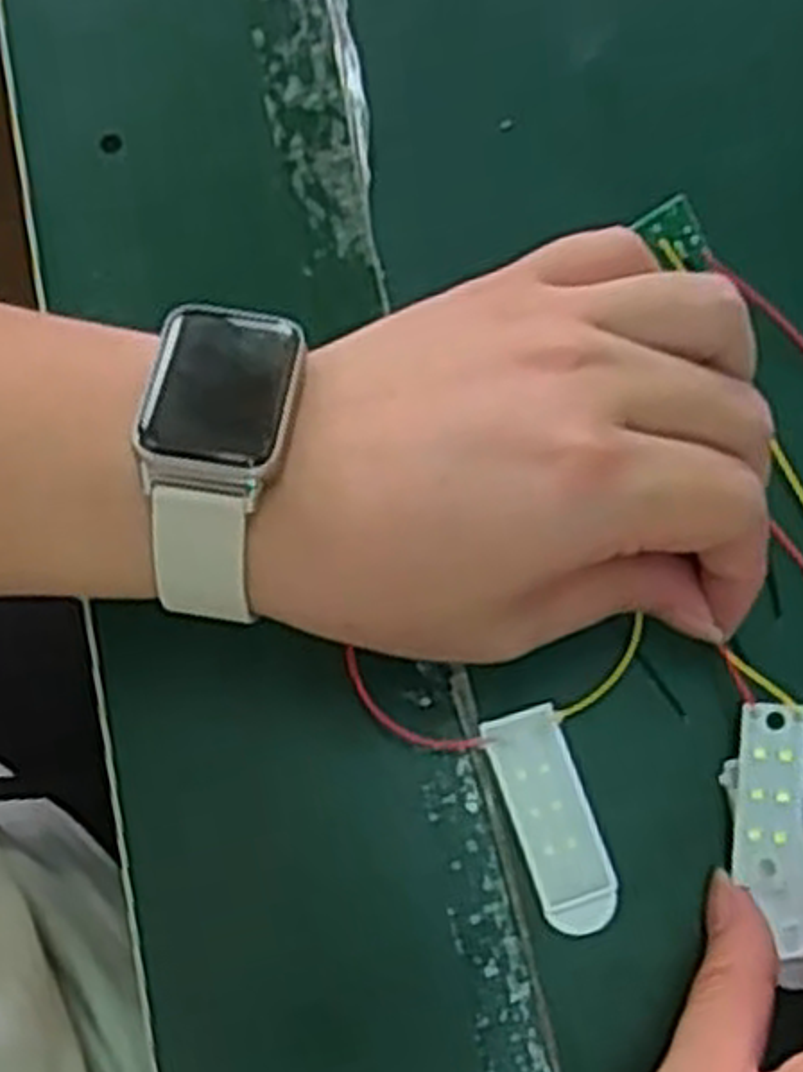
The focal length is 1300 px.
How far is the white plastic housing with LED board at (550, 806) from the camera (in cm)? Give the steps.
Endpoints: (513, 714), (594, 935)
True size ~ 6.1 cm
Apparent size = sqrt((594 - 513)**2 + (935 - 714)**2) = 235 px
Distance from the camera = focal length * true size / apparent size = 1300 * 6.1 / 235 = 33.7 cm
